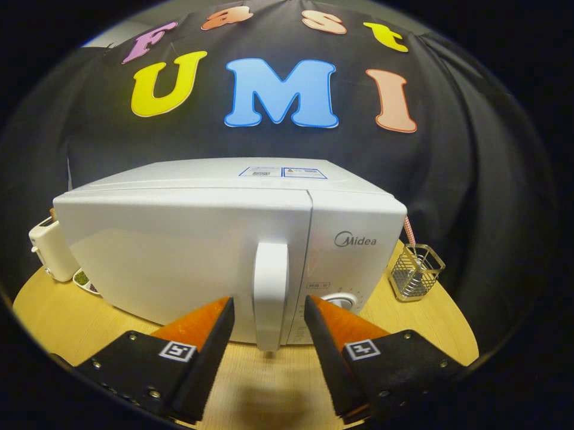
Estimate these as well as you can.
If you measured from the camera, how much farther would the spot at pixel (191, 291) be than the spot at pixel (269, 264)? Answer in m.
~0.035 m

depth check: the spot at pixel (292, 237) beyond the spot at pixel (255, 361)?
No

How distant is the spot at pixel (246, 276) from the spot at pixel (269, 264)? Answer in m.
~0.038 m

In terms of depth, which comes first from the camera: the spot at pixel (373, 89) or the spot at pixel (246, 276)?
The spot at pixel (246, 276)

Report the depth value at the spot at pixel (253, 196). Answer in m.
~0.117 m

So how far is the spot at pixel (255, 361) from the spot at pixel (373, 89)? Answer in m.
~0.797 m

